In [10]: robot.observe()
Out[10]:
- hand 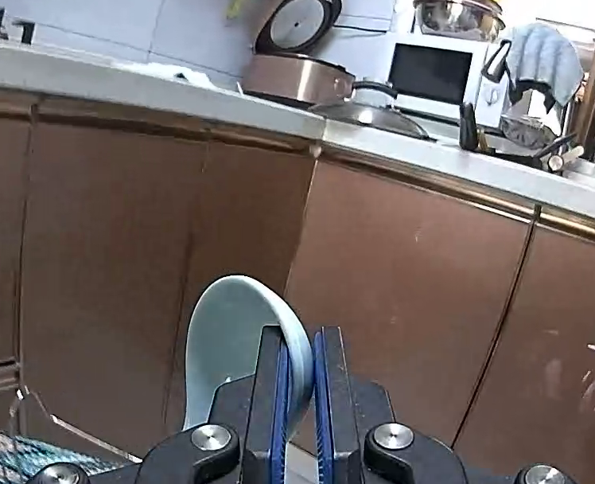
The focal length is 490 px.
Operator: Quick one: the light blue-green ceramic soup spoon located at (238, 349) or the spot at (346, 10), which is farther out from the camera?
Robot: spot at (346, 10)
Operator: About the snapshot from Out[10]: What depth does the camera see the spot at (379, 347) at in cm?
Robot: 92.8
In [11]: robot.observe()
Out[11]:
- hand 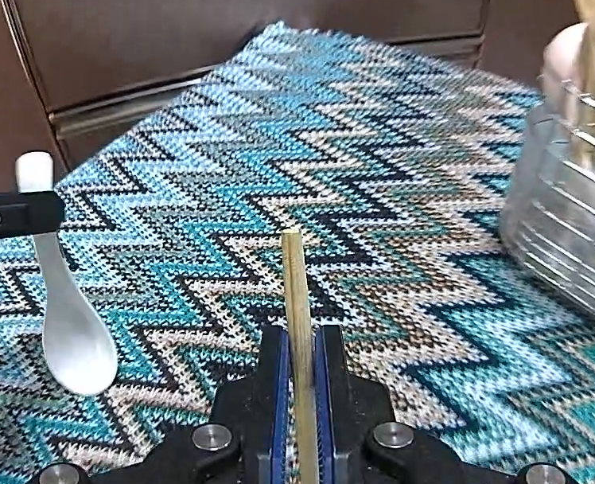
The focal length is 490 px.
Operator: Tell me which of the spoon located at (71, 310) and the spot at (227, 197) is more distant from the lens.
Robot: spot at (227, 197)
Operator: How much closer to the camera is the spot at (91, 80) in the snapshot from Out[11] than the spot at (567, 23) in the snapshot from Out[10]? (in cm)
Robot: 72.2
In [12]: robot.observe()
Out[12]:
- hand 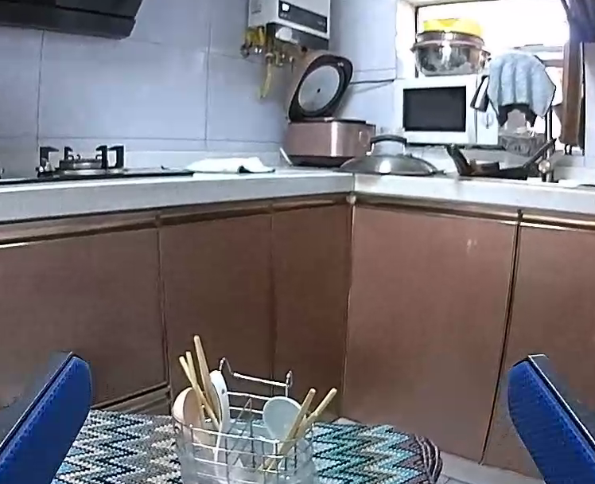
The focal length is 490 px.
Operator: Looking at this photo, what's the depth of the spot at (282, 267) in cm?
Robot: 110.4
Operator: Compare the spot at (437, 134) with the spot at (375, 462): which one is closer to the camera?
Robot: spot at (375, 462)
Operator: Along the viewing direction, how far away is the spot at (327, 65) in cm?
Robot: 171.1
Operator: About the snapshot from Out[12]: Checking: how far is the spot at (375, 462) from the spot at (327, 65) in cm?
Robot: 145.8
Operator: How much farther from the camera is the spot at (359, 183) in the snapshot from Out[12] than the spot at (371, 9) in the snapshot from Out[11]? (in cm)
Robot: 72.7
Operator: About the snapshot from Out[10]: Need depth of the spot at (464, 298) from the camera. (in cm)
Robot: 83.0
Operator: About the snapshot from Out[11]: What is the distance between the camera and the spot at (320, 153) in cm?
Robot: 37.0
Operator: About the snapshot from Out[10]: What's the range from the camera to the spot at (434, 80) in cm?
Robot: 134.1
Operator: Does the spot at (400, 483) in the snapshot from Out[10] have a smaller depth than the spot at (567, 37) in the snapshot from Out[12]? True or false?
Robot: true
